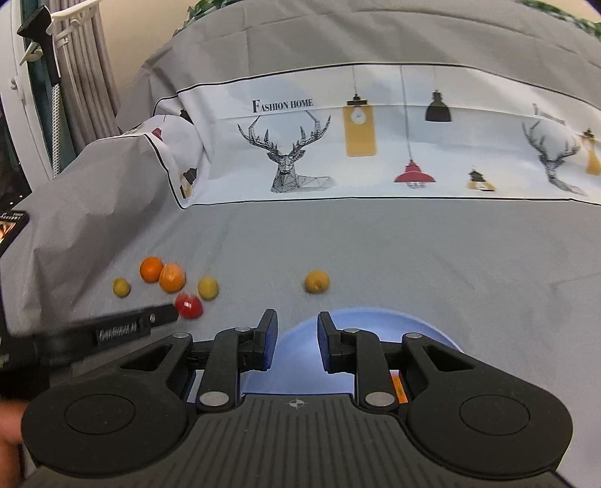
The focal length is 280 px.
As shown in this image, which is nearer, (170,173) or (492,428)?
(492,428)

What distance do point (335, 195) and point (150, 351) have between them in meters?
0.45

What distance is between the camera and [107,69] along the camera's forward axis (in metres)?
0.69

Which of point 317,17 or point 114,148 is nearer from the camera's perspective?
point 114,148

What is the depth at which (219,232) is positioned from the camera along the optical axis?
446mm

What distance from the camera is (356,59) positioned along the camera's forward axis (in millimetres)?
460

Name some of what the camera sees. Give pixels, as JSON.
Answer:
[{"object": "blue plate", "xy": [421, 330]}]

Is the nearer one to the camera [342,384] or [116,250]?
[342,384]

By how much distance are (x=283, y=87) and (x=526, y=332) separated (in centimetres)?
59.3

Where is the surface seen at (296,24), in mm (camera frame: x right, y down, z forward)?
(-3, -478, 450)

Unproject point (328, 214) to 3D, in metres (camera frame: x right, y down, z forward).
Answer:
(0.050, -0.060, 0.444)

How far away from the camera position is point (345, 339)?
0.10 meters

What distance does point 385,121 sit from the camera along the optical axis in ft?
1.66

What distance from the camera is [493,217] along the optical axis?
1.242ft

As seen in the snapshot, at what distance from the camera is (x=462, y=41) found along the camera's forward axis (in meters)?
0.38

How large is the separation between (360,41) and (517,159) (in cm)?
41.7

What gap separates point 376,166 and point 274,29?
376 mm

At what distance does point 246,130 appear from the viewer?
21.82 inches
